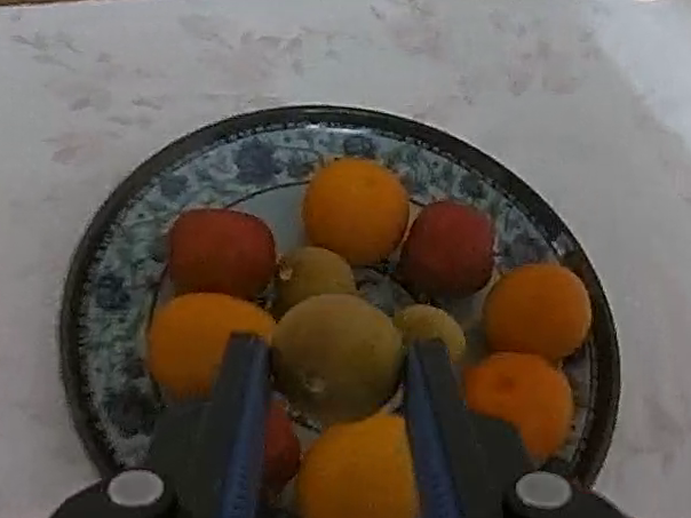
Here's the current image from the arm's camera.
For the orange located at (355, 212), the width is 1.3 inches.
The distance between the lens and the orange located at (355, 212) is 8.7 inches.
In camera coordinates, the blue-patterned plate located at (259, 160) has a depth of 10.0 inches.
